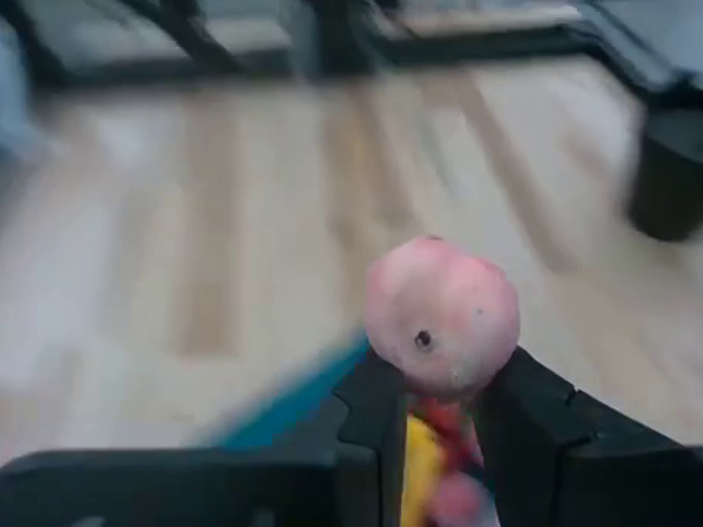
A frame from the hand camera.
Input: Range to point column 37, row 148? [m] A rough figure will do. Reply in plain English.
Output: 0.68 m or so.
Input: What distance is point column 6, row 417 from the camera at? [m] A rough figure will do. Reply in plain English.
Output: 0.40 m from the camera.
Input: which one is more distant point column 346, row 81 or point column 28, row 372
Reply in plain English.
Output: Point column 346, row 81 is the more distant one.
